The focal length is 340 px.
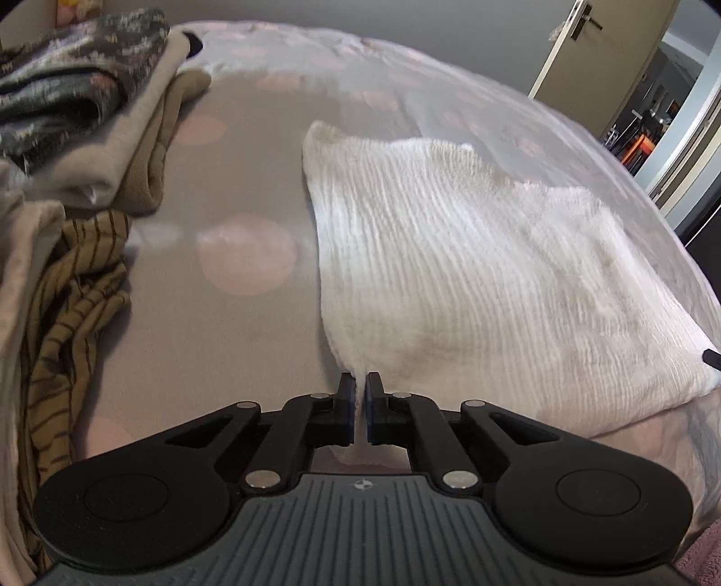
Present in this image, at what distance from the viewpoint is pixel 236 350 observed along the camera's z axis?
0.187 m

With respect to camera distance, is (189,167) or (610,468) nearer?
(610,468)

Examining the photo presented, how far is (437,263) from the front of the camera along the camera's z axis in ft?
0.777

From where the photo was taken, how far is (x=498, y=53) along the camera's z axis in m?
1.301

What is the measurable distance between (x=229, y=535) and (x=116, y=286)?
0.622 feet

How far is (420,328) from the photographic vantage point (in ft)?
0.644

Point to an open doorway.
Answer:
[648, 126]

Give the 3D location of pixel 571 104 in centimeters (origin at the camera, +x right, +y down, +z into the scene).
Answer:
(122.9, -114.5, 142.6)

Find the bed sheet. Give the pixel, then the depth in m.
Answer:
(243, 253), 0.225 m

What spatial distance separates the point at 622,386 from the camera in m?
0.214

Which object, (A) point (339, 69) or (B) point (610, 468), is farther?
(A) point (339, 69)

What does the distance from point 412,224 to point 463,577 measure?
0.805 feet

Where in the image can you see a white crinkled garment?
(474, 266)

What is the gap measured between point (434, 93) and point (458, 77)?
269mm

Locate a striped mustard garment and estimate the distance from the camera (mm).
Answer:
(75,297), 138 mm

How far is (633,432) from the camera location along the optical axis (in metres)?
0.223

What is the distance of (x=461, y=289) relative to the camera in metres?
0.225

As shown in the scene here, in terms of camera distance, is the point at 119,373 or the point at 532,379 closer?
the point at 119,373

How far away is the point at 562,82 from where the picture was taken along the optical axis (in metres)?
1.307

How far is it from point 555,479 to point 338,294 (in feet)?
0.554

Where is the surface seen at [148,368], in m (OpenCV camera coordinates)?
(-0.125, 0.039, 0.164)
